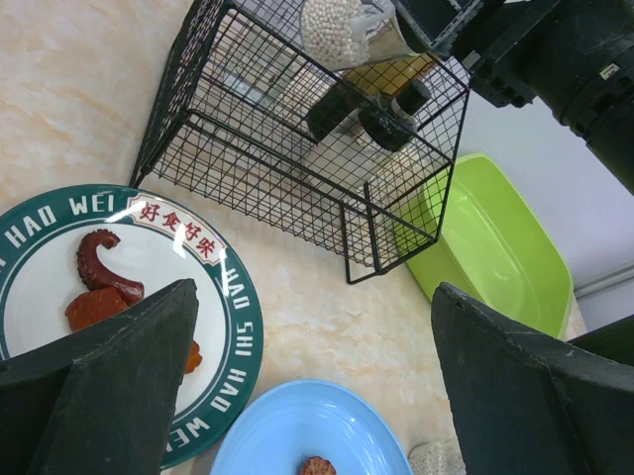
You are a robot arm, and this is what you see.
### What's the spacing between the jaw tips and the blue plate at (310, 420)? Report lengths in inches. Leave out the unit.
9.2

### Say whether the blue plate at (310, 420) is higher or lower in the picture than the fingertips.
lower

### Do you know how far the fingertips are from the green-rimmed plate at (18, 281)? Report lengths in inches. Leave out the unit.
8.3

